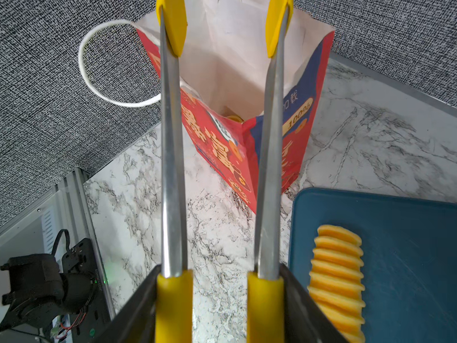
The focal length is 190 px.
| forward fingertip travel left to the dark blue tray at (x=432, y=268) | 12.0 centimetres. |
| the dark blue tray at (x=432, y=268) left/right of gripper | Right. |
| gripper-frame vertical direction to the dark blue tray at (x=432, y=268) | Down. |
